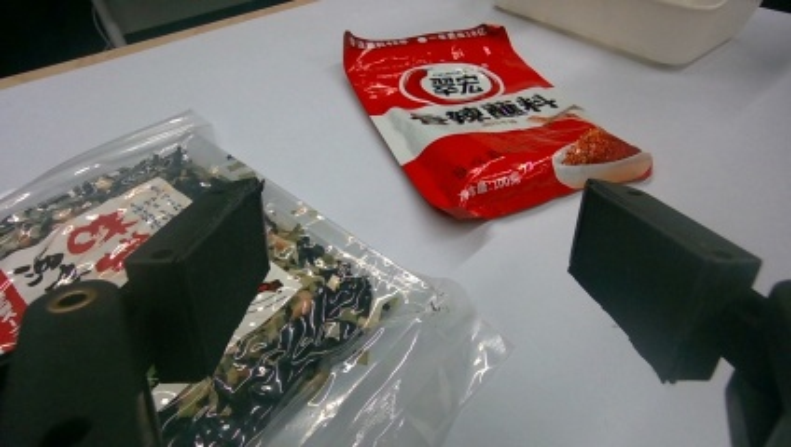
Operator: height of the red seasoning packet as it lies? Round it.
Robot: 0.02m
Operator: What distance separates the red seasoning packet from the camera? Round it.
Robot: 0.25m
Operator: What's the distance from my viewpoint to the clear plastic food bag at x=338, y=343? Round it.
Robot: 0.16m
